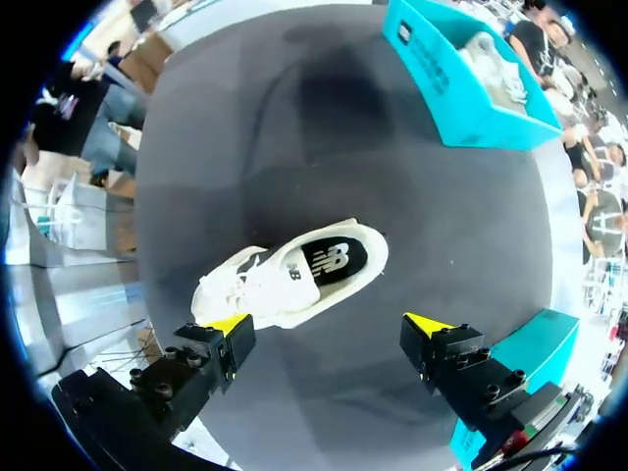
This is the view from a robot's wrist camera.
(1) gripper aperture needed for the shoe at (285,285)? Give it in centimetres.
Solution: Roughly 8.0 centimetres.
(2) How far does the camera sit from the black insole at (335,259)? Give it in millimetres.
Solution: Roughly 255 millimetres.
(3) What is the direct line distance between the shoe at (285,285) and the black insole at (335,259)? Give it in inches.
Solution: Roughly 3.0 inches.
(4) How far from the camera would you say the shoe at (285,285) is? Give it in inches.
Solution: Roughly 8.1 inches.
